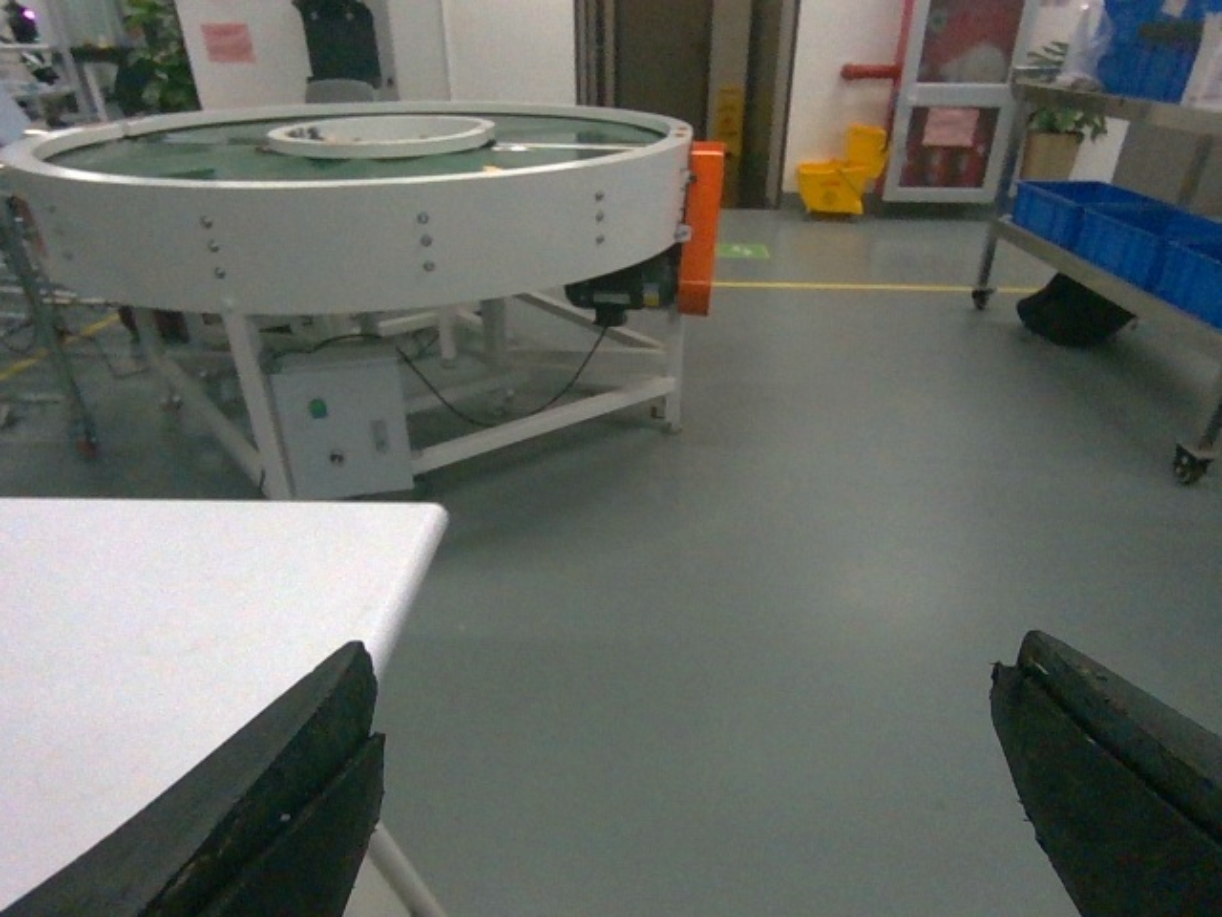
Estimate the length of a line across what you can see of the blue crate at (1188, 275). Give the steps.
Actual size ≈ 19.6 cm
Edges: (1188, 243), (1188, 312)
Apparent size = 312 - 243 = 69 px
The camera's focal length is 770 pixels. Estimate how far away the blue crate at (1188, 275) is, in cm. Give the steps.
Distance = focal length * actual size / apparent size = 770 * 19.6 / 69 = 218.7 cm
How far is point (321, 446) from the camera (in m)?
1.641
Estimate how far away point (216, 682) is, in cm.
43.7
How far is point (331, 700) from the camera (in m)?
0.086
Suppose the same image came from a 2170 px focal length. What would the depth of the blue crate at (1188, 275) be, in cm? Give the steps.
Distance = focal length * actual size / apparent size = 2170 * 19.6 / 69 = 616.4 cm
